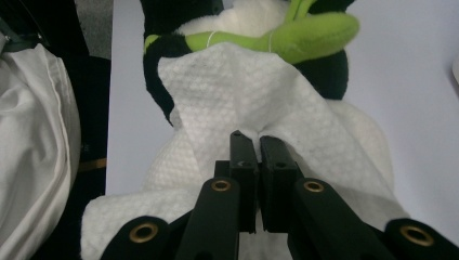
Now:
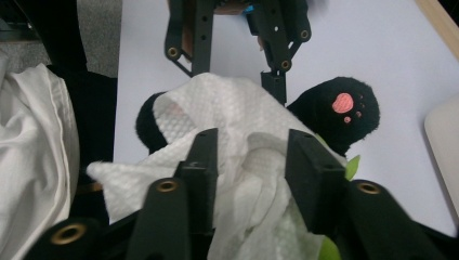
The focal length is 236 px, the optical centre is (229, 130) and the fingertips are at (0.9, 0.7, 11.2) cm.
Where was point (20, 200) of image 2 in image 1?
[17, 170]
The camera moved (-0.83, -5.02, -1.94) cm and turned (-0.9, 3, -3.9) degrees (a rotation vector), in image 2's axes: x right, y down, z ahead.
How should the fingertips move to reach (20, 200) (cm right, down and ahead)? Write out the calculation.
In image 1: (17, 170)
Lens distortion: small
Corrected for the turn = (17, 170) rotated by (0.9, -3, 3.9) degrees = (-8, 153)
Parallax in y = 153 - 200 = -47 px
Pixels from centre = 153 - 130 = 23 px
Depth = (focal length × move down - pixels from centre × move ahead) / parallax = (236 × (-5.02) - 23 × (-1.94)) / (-47) = (-1184.72 - (-44.62)) / (-47) = -1140.1 / (-47) = 24.3 cm
Right of the camera ≈ -21.8 cm
Down from the camera ≈ 7.4 cm
From the fingertips = (right, down, depth) - fingertips = (-21.8, 7.4, 24.3) - (0.9, 0.7, 11.2) = (-22.7, 6.7, 13.1) cm
Is that point where the fingertips would close? no
